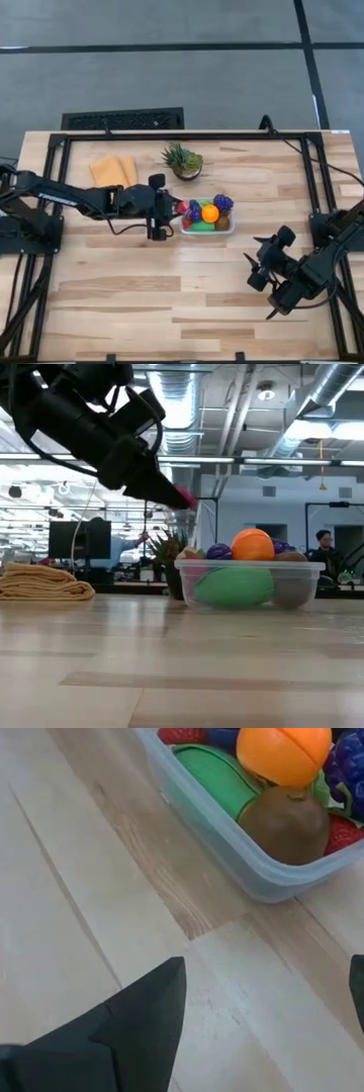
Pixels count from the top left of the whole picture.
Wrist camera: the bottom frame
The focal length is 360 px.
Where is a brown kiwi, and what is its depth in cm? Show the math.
Location: (283, 823)
Opposite edges: (261, 794), (323, 856)
Apparent size = √((323 - 261)² + (856 - 794)²) = 88 px
True size ≈ 4.7 cm
Distance = focal length · true size / apparent size = 360 · 4.7 / 88 = 19.2 cm
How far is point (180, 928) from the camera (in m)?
0.209
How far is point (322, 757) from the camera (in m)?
0.197
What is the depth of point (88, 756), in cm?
28.1
